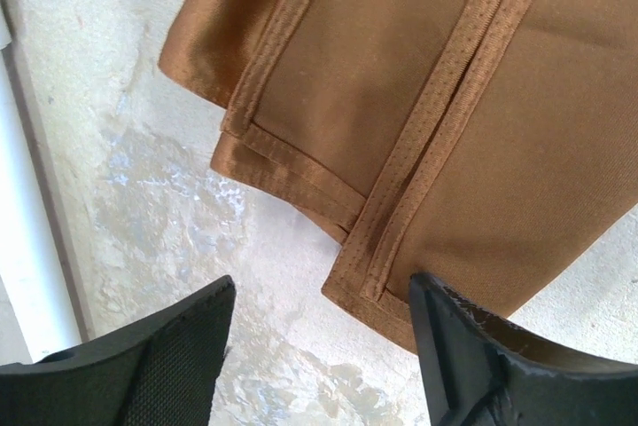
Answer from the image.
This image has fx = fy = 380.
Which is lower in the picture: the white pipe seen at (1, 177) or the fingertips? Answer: the fingertips
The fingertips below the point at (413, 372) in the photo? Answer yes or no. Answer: no
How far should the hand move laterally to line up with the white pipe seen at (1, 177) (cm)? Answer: left 15.4
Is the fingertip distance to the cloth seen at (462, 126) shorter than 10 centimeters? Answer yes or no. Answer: yes
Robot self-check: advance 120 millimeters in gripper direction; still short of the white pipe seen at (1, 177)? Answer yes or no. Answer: no
